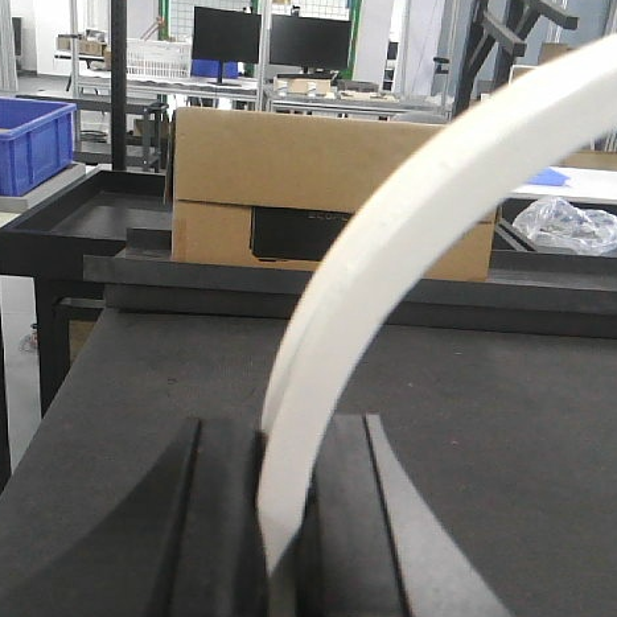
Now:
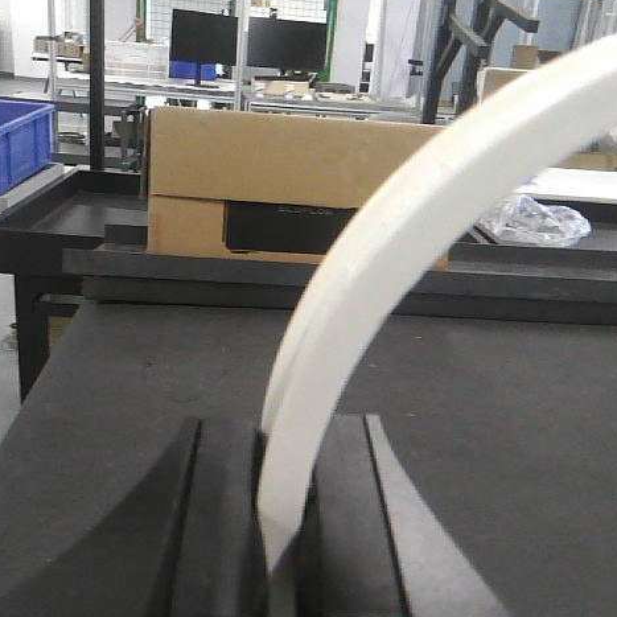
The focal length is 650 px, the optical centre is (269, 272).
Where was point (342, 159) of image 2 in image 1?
[377, 162]
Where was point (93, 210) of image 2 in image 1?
[114, 212]
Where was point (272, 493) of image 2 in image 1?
moved
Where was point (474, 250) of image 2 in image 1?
[513, 258]
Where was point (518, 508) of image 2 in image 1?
[576, 548]
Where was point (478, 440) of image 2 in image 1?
[528, 469]
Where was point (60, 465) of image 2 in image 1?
[79, 492]
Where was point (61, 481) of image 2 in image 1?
[81, 510]
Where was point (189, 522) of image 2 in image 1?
on the gripper
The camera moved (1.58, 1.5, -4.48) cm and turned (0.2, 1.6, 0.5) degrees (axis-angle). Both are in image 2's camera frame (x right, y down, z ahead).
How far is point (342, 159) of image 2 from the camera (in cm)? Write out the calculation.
In image 1: (377, 162)
Lens distortion: small
Without the rotation = (377, 162) rotated by (-0.2, -1.6, -0.5) degrees = (357, 164)
Disparity in x = 357 - 342 = 15 px
Pixels from centre = 357 - 269 = 88 px
Depth = (focal length * move right - pixels from centre * move ahead) / disparity = (650 * 1.58 - 88 * (-4.48)) / 15 = (1027 - (-394.24)) / 15 = 1421.24 / 15 = 94.7 cm
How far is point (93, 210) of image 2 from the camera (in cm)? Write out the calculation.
In image 1: (114, 212)
Lens distortion: small
Without the rotation = (114, 212) rotated by (-0.2, -1.6, -0.5) degrees = (94, 215)
Disparity in y = 215 - 210 = 5 px, too small to triangulate
Depth: about 161.9 cm
